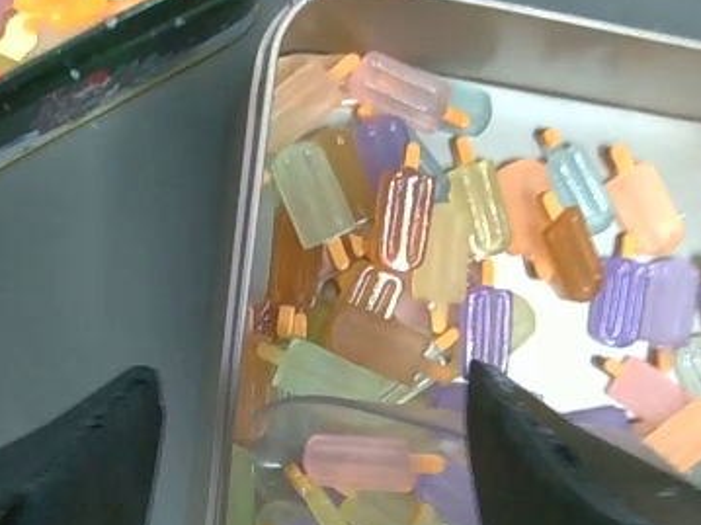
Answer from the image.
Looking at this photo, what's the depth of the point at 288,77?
Somewhere near 20.3 centimetres.

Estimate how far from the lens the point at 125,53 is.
Roughly 16.7 centimetres.

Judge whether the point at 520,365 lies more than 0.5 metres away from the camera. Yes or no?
No.

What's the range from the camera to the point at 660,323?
About 23.6 centimetres from the camera.

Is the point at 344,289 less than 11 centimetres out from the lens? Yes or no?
No.

